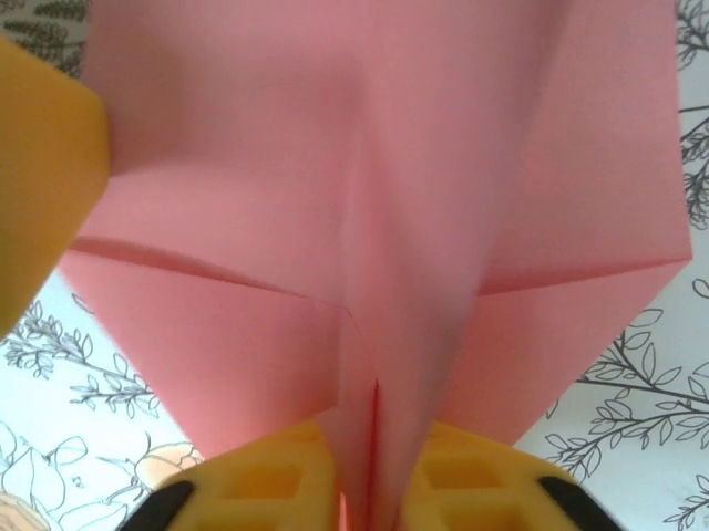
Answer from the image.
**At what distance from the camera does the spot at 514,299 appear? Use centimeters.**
The camera is 8.4cm from the spot at 514,299.

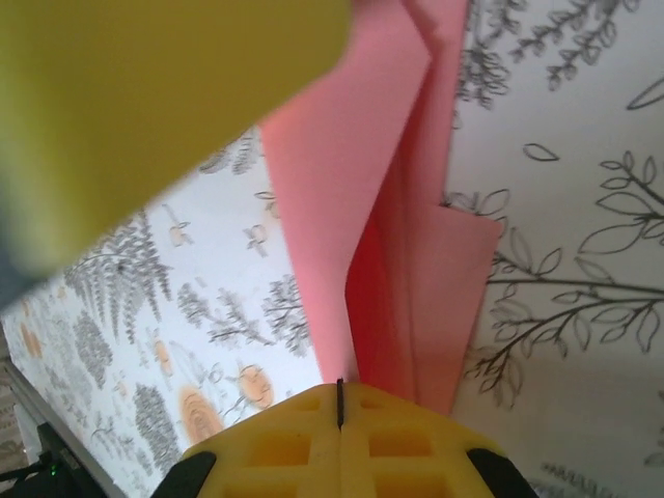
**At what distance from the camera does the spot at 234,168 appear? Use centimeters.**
The camera is 12.5cm from the spot at 234,168.

